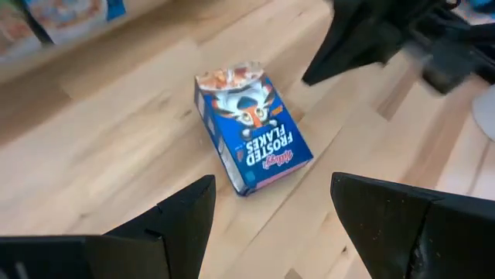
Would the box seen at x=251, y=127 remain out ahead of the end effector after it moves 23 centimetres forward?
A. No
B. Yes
A. No
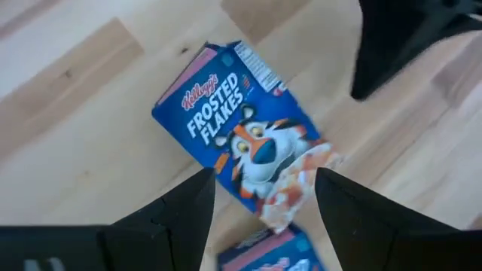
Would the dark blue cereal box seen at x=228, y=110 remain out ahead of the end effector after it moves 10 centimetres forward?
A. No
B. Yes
A. No
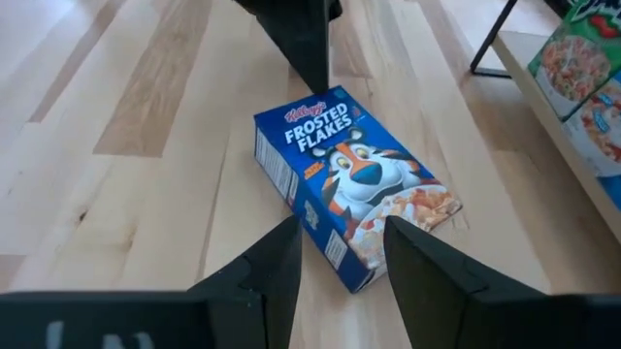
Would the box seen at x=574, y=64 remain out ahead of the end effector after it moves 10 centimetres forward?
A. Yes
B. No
A. Yes
